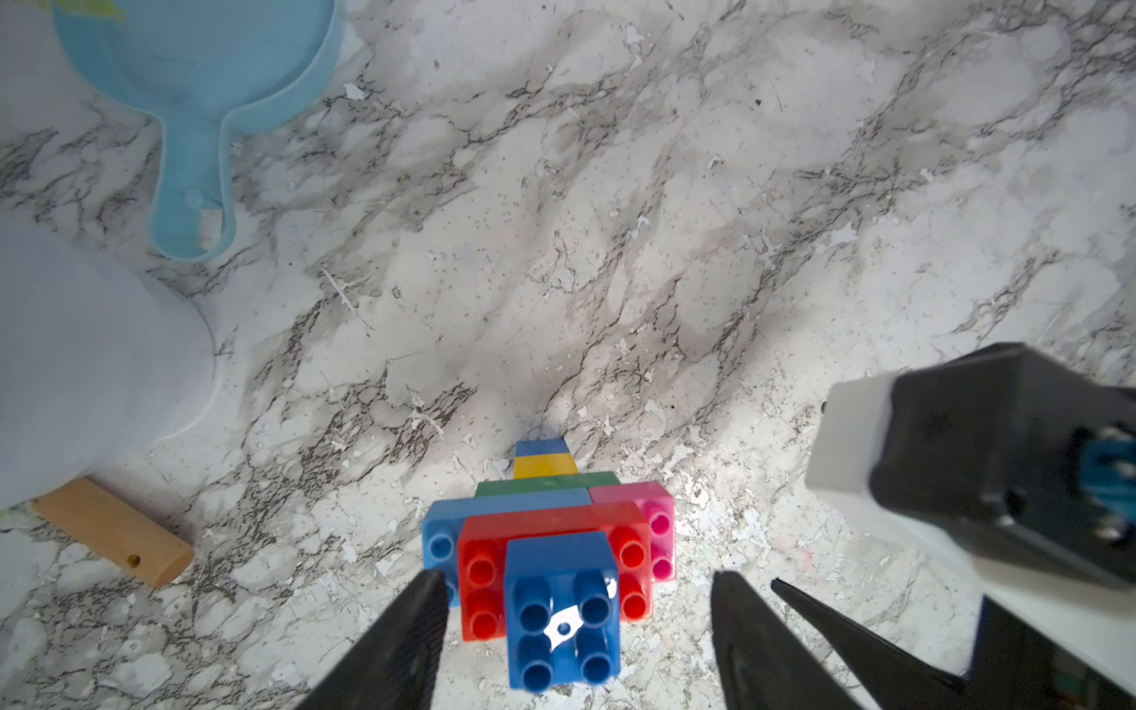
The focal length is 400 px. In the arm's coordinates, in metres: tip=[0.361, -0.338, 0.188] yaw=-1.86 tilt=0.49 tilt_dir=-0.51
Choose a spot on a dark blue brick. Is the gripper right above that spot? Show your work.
Dark blue brick: pixel (561, 608)
Spot straight below the gripper: (568, 564)
Gap right in the picture ≈ -0.001 m
Gap up in the picture ≈ -0.011 m
Picture right, in the arm's axes = (cos(yaw), sin(yaw)) = (cos(-1.86), sin(-1.86)) = (-0.285, -0.958)
Picture up, in the arm's axes = (-sin(yaw), cos(yaw)) = (0.958, -0.285)
Move = gap right * picture right + gap up * picture up = -0.001 * (-0.285, -0.958) + (-0.011) * (0.958, -0.285) = (-0.010, 0.004) m
Goal = tip + move = (0.361, -0.338) + (-0.010, 0.004) = (0.351, -0.334) m
Length of the move = sqrt((-0.010)^2 + 0.004^2) = 0.011 m
Lined up (within 0.02 m)? 0.011 < 0.02, so yes
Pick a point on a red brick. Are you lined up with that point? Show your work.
Red brick: pixel (485, 572)
Spot straight below the gripper: (568, 564)
Gap right in the picture ≈ -0.023 m
Gap up in the picture ≈ -0.008 m
Picture right, in the arm's axes = (cos(yaw), sin(yaw)) = (cos(-1.86), sin(-1.86)) = (-0.285, -0.958)
Picture up, in the arm's axes = (-sin(yaw), cos(yaw)) = (0.958, -0.285)
Move = gap right * picture right + gap up * picture up = -0.023 * (-0.285, -0.958) + (-0.008) * (0.958, -0.285) = (-0.001, 0.024) m
Goal = tip + move = (0.361, -0.338) + (-0.001, 0.024) = (0.360, -0.314) m
Length of the move = sqrt((-0.001)^2 + 0.024^2) = 0.024 m
Lined up (within 0.02 m)? 0.024 >= 0.02, so no
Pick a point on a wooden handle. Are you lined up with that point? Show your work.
Wooden handle: pixel (113, 532)
Spot straight below the gripper: (568, 564)
Gap right in the picture ≈ -0.238 m
Gap up in the picture ≈ -0.037 m (measured in the arm's xy plane; from this camera angle, the point appears above the landing spot)
Picture right, in the arm's axes = (cos(yaw), sin(yaw)) = (cos(-1.86), sin(-1.86)) = (-0.285, -0.958)
Picture up, in the arm's axes = (-sin(yaw), cos(yaw)) = (0.958, -0.285)
Move = gap right * picture right + gap up * picture up = -0.238 * (-0.285, -0.958) + (-0.037) * (0.958, -0.285) = (0.032, 0.239) m
Goal = tip + move = (0.361, -0.338) + (0.032, 0.239) = (0.393, -0.099) m
Length of the move = sqrt(0.032^2 + 0.239^2) = 0.241 m
Lined up (within 0.02 m)? 0.241 >= 0.02, so no
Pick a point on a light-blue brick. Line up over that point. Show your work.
Light-blue brick: pixel (439, 535)
Spot straight below the gripper: (568, 564)
Gap right in the picture ≈ -0.039 m
Gap up in the picture ≈ -0.002 m
Picture right, in the arm's axes = (cos(yaw), sin(yaw)) = (cos(-1.86), sin(-1.86)) = (-0.285, -0.958)
Picture up, in the arm's axes = (-sin(yaw), cos(yaw)) = (0.958, -0.285)
Move = gap right * picture right + gap up * picture up = -0.039 * (-0.285, -0.958) + (-0.002) * (0.958, -0.285) = (0.009, 0.038) m
Goal = tip + move = (0.361, -0.338) + (0.009, 0.038) = (0.370, -0.300) m
Length of the move = sqrt(0.009^2 + 0.038^2) = 0.039 m
Lined up before moving (within 0.02 m)? 0.039 >= 0.02, so no
